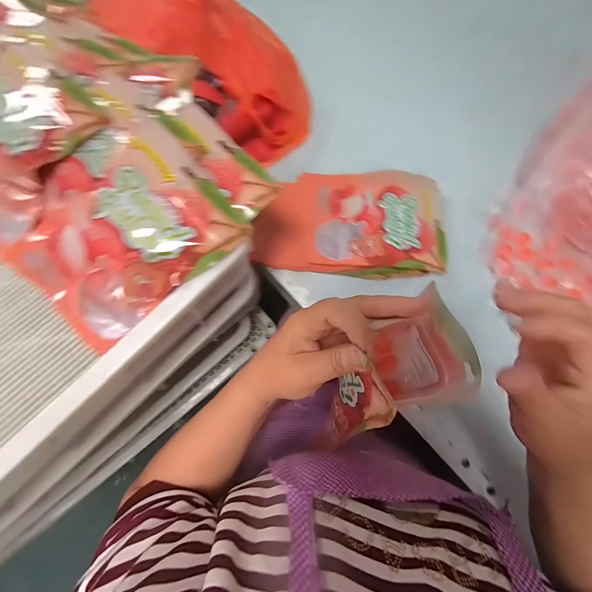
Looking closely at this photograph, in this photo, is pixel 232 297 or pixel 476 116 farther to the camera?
pixel 476 116

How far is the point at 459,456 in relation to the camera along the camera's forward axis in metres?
0.37

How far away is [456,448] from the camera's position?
1.236 feet

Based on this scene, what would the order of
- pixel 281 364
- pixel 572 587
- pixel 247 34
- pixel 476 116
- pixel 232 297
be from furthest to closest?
1. pixel 476 116
2. pixel 247 34
3. pixel 232 297
4. pixel 572 587
5. pixel 281 364

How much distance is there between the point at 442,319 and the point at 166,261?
25.1 centimetres

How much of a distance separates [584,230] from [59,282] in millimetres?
695

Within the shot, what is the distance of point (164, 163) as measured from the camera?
27.8 centimetres

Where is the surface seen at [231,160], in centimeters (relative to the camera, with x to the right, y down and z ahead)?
(-6.9, -14.5, 30.7)

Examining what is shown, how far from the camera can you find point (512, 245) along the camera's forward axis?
45.5 centimetres

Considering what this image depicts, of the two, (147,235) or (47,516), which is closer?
(147,235)

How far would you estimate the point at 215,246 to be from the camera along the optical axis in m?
0.29

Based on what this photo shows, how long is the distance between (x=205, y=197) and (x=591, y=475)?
1.293 feet

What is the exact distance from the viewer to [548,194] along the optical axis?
447 millimetres

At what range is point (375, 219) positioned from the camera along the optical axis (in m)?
0.45

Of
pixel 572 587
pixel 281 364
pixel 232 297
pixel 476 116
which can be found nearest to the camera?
pixel 281 364

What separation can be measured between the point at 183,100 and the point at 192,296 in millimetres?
224

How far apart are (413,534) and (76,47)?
1.949ft

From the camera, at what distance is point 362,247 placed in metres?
0.44

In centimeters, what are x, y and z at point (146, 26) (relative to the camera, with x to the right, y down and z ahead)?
(-21.2, -38.2, 40.6)

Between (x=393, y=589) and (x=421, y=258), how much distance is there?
0.37 metres

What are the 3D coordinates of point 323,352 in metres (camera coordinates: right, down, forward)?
(0.020, 0.041, 0.208)

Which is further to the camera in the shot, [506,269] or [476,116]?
[476,116]

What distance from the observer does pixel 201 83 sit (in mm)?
440
